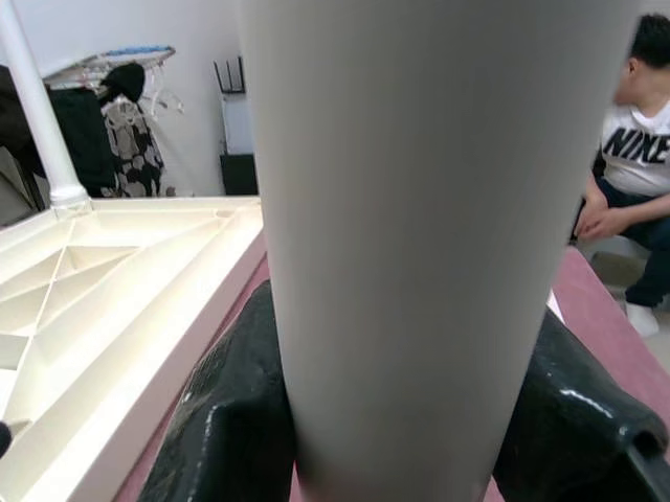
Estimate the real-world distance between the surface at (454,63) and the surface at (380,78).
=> about 0.3 in
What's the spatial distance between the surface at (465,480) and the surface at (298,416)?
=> about 1.0 in
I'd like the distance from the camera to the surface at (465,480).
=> about 2.4 in
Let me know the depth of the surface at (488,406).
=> about 2.2 in
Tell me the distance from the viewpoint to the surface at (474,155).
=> about 1.9 in
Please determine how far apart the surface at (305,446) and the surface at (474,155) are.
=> about 1.9 in
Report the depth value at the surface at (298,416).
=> about 2.4 in
